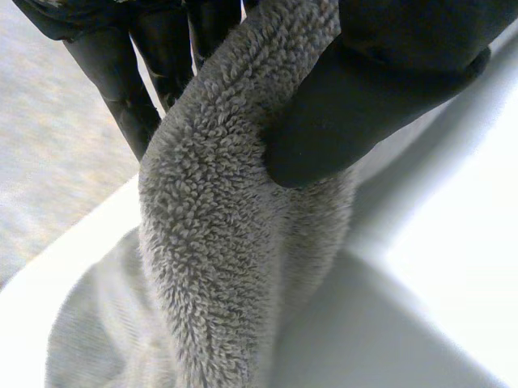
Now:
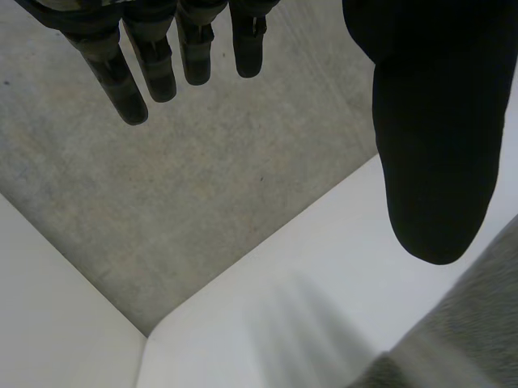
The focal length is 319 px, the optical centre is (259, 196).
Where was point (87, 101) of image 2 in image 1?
out of view
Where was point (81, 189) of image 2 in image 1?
out of view
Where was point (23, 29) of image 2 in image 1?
out of view
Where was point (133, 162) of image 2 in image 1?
out of view
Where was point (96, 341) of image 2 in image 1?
out of view
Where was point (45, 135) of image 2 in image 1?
out of view
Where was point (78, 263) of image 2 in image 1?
out of view
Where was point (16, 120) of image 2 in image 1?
out of view
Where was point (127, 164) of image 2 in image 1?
out of view
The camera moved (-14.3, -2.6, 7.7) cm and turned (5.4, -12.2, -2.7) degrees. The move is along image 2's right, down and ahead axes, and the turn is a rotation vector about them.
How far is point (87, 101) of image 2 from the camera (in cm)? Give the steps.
Match in image 1: out of view, so can't triangulate
Depth by eye ≈ 51.9 cm
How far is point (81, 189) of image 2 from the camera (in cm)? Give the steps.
Match in image 1: out of view, so can't triangulate
Depth by eye ≈ 54.4 cm
